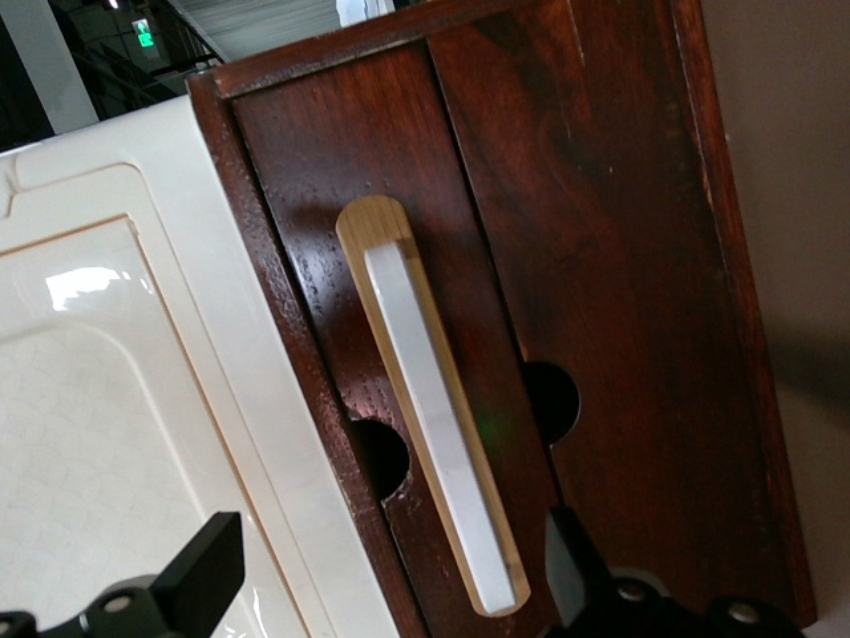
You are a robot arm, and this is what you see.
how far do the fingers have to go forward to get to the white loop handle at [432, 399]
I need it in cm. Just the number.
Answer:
3.7
